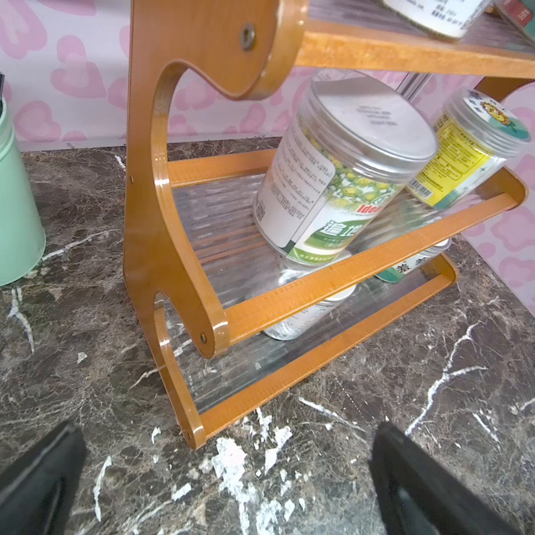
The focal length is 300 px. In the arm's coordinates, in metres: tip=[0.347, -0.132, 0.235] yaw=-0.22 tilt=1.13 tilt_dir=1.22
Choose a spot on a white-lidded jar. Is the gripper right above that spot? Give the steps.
White-lidded jar: pixel (483, 136)
Spot straight below the gripper: (160, 482)
Error right in the picture ≈ 0.241 m
Error up in the picture ≈ 0.235 m
Picture right, in the arm's axes = (cos(yaw), sin(yaw)) = (cos(-0.22), sin(-0.22)) = (0.976, -0.218)
Picture up, in the arm's axes = (-sin(yaw), cos(yaw)) = (0.218, 0.976)
Move = error right · picture right + error up · picture up = 0.241 · (0.976, -0.218) + 0.235 · (0.218, 0.976) = (0.286, 0.177) m
New position = tip + move = (0.347, -0.132) + (0.286, 0.177) = (0.633, 0.045) m
Distance to move = √(0.286² + 0.177²) = 0.336 m
Lined up (within 0.02 m)? 0.336 ≥ 0.02, so no
